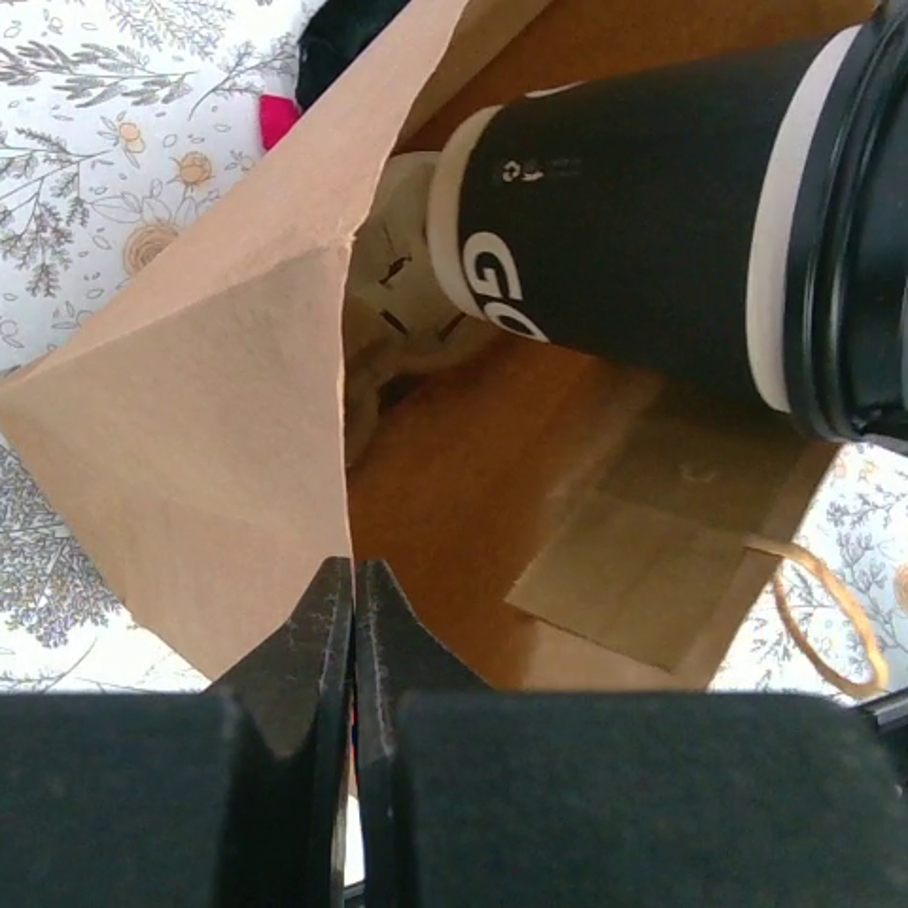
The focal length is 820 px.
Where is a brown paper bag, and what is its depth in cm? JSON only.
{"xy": [558, 492], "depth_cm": 21.3}
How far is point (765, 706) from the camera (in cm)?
3.4
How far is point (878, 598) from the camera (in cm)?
57.1
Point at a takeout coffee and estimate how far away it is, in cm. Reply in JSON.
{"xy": [742, 222], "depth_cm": 15.1}
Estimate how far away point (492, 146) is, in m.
0.204
